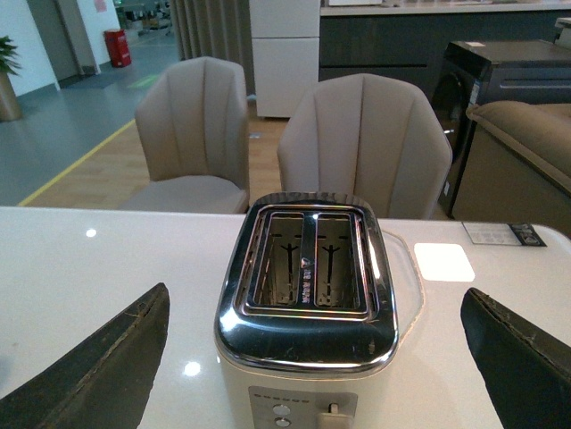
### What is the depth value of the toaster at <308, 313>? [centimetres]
Approximately 29.4 centimetres

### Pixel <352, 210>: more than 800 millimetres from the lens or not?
Nope

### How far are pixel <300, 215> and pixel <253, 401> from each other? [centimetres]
Approximately 20.6 centimetres

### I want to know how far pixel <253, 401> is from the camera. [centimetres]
Approximately 28.7 centimetres

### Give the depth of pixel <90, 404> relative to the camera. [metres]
Approximately 0.066 metres

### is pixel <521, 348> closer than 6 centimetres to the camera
Nope

